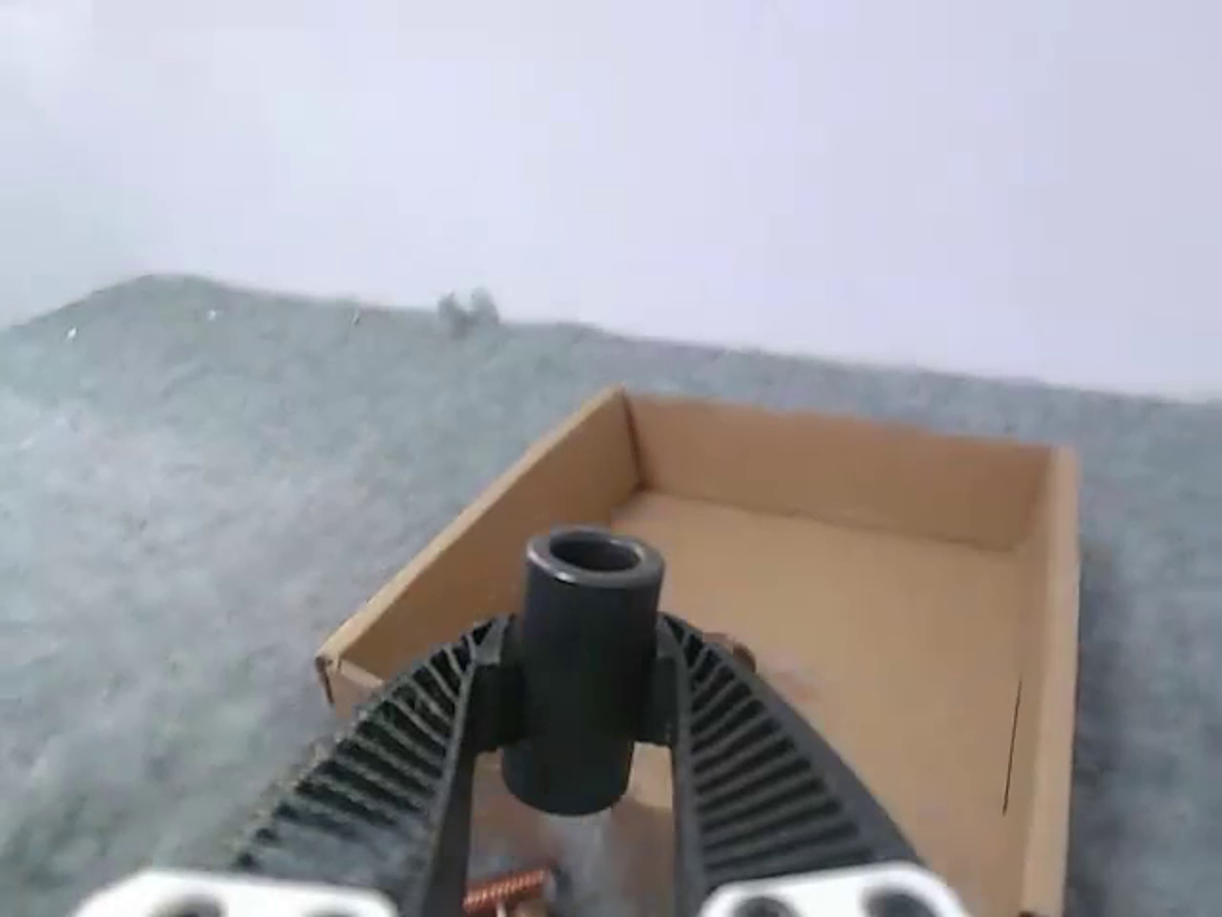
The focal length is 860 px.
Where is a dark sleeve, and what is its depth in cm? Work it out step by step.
Pixel: (579, 698)
Opposite edges: (565, 814), (601, 529)
Apparent size = √((601 − 565)² + (814 − 529)²) = 287 px
True size ≈ 3.8 cm
Depth = focal length × true size / apparent size = 860 × 3.8 / 287 = 11.4 cm
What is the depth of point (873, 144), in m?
0.359
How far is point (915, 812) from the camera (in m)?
0.193
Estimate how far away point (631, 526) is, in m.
0.297
